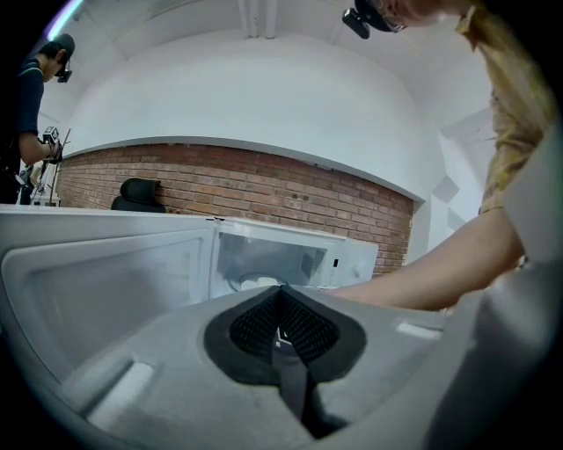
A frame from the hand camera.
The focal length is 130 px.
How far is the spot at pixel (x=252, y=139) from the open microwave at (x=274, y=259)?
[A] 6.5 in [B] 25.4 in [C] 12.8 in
B
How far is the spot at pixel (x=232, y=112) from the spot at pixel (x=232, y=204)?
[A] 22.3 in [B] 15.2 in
A
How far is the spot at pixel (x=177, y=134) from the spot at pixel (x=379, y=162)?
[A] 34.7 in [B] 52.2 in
B
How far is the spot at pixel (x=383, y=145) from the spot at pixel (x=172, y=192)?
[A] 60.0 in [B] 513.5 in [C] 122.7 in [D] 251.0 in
A
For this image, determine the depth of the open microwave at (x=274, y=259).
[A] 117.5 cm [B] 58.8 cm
B
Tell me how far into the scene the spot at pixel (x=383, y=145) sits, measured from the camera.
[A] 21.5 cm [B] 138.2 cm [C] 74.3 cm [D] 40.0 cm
C
